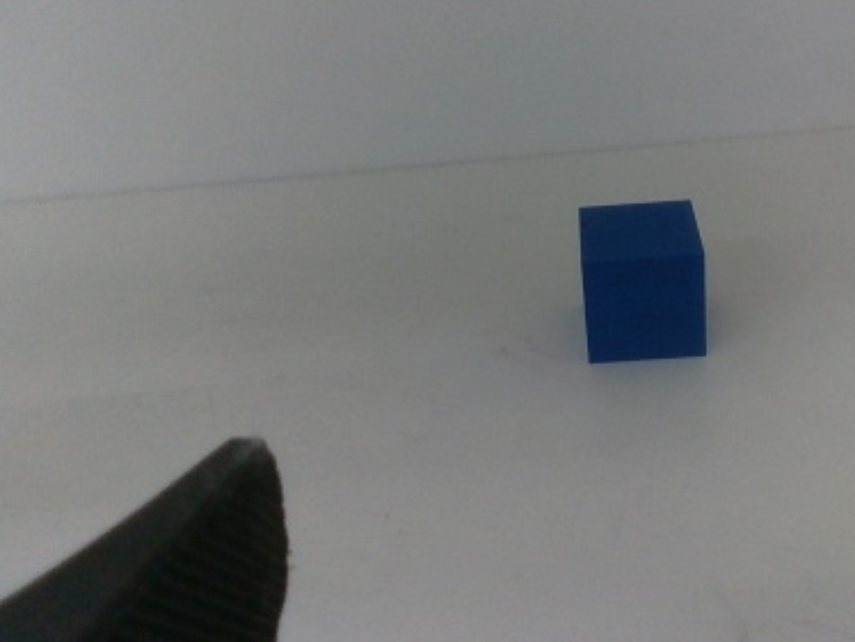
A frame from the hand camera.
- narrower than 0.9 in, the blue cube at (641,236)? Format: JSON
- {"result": false}
